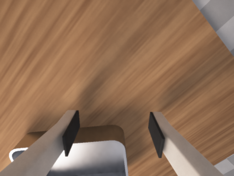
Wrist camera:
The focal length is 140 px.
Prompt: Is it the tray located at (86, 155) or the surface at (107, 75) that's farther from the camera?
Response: The tray located at (86, 155)

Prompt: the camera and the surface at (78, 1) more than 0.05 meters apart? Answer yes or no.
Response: Yes

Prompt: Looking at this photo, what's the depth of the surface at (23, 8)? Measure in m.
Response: ~0.111 meters

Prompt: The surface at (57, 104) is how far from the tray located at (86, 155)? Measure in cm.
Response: ~7.5 centimeters

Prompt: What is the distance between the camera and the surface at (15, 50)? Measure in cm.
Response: ~12.4 centimeters

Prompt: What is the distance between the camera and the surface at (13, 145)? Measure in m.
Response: ~0.167 meters

